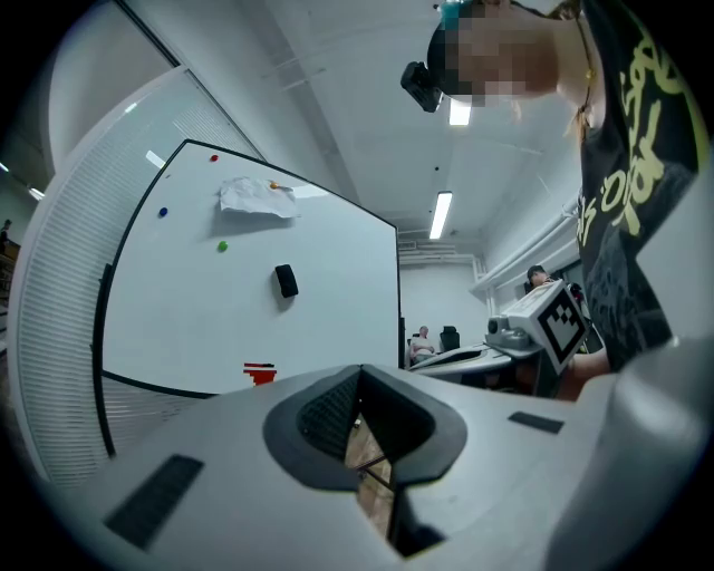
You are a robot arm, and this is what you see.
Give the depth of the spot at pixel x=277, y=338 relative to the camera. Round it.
about 45 cm

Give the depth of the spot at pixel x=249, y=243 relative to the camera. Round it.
about 45 cm

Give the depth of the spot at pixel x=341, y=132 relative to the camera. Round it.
about 160 cm

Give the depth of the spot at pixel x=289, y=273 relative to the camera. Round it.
about 48 cm

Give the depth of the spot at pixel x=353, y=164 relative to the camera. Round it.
about 204 cm

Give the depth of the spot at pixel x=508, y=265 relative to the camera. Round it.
about 197 cm

